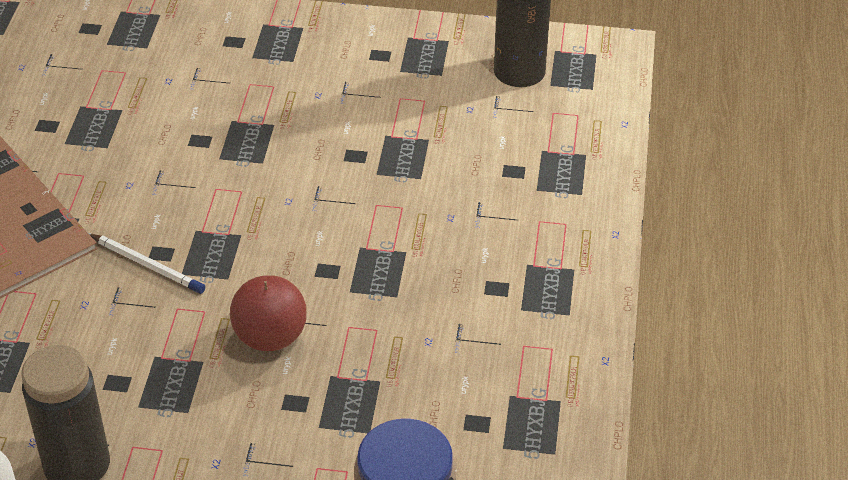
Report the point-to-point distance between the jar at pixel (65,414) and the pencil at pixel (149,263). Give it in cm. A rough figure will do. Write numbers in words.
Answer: Thirty centimetres.
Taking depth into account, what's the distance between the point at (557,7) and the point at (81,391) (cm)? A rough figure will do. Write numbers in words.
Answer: One hundred ninety-nine centimetres.
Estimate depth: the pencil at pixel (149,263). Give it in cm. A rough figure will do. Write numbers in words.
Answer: One hundred seventy centimetres.
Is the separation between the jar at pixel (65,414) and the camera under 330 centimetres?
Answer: Yes.
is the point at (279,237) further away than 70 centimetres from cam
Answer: Yes.
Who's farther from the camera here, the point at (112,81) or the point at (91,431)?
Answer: The point at (112,81).
